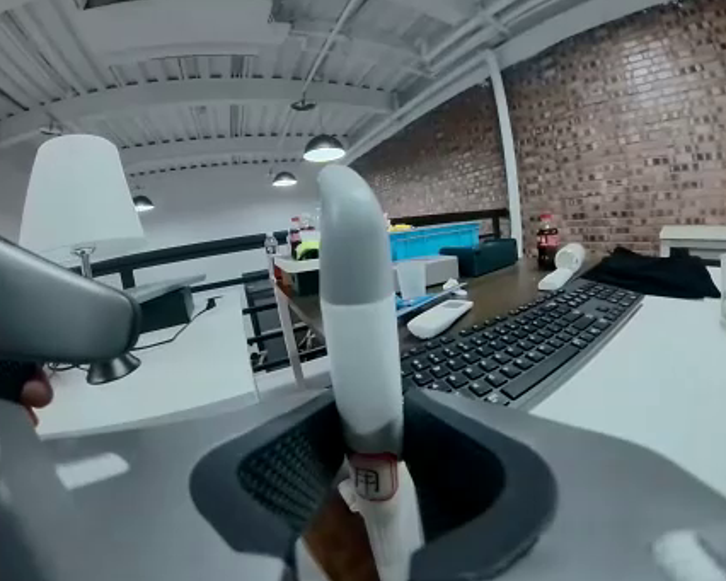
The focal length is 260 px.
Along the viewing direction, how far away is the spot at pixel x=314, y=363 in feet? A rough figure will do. 6 feet
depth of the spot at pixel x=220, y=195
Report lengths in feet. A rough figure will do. 14 feet
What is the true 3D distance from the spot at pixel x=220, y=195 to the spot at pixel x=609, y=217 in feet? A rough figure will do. 18 feet
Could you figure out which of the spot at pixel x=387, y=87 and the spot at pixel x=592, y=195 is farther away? the spot at pixel x=387, y=87
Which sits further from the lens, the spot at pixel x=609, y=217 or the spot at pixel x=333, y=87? the spot at pixel x=333, y=87
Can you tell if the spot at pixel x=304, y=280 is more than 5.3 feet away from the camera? nope
